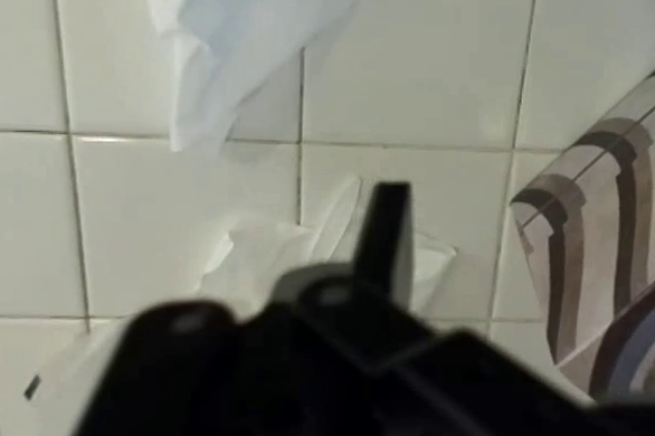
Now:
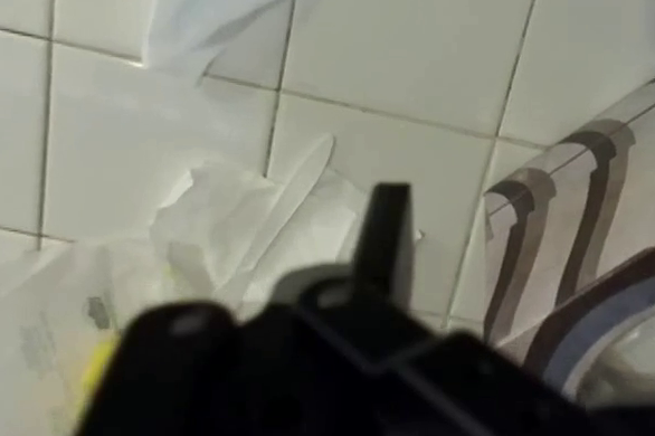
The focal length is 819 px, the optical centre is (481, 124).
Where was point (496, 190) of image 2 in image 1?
[522, 200]
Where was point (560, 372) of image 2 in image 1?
[626, 374]
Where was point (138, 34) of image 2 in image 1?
[161, 118]
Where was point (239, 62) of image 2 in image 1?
[258, 122]
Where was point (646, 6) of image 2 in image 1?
[638, 5]
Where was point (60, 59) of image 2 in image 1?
[82, 150]
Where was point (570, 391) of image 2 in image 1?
[639, 386]
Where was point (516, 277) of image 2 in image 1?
[569, 289]
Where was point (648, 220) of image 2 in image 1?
out of view
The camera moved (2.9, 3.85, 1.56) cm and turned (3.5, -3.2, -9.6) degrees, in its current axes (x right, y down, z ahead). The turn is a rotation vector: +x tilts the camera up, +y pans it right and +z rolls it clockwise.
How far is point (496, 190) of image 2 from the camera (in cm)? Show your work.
In image 1: (522, 200)
Lens distortion: small
Without the rotation = (522, 200) rotated by (-3.5, 3.2, 9.6) degrees = (551, 261)
Shift in y = 261 - 190 = 71 px
Pixels from centre = 261 - 124 = 137 px
Depth = (focal length * move down - pixels from centre * move ahead) / shift = (819 * 3.85 - 137 * 1.56) / 71 = (3153.15 - 213.72) / 71 = 2939.43 / 71 = 41.4 cm
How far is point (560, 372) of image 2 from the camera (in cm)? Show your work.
In image 1: (626, 374)
Lens distortion: small
Without the rotation = (626, 374) rotated by (-3.5, 3.2, 9.6) degrees = (628, 458)
Shift in y = 458 - 372 = 86 px
Pixels from centre = 458 - 124 = 334 px
Depth = (focal length * move down - pixels from centre * move ahead) / shift = (819 * 3.85 - 334 * 1.56) / 86 = (3153.15 - 521.04) / 86 = 2632.11 / 86 = 30.6 cm
